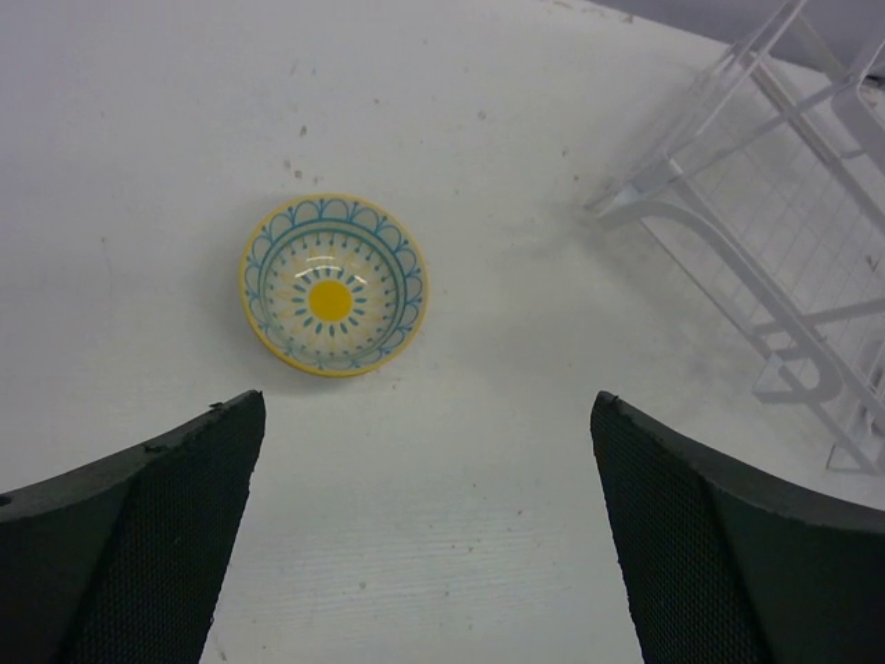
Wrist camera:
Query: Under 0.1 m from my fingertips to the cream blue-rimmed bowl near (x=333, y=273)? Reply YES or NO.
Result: NO
